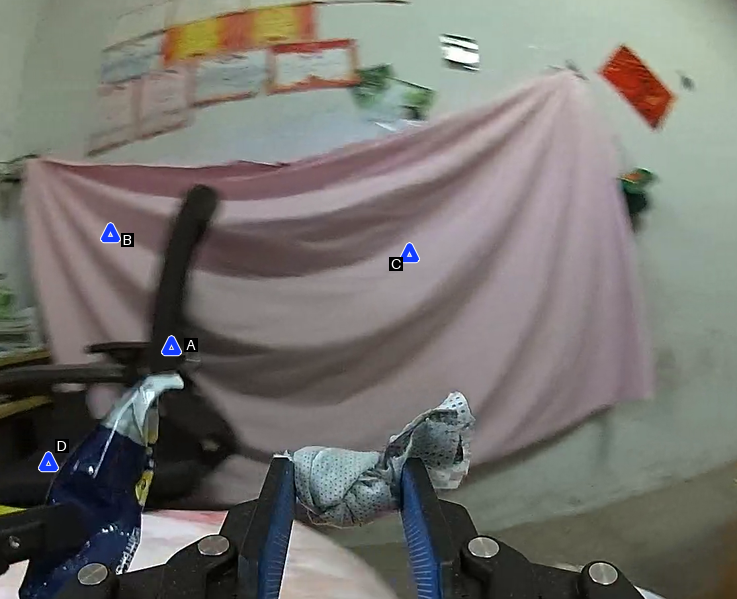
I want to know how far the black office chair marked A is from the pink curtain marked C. roughly 68 centimetres
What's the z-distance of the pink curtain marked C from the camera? roughly 110 centimetres
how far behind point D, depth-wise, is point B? roughly 46 centimetres
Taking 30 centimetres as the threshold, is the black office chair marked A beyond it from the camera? yes
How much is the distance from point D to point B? roughly 70 centimetres
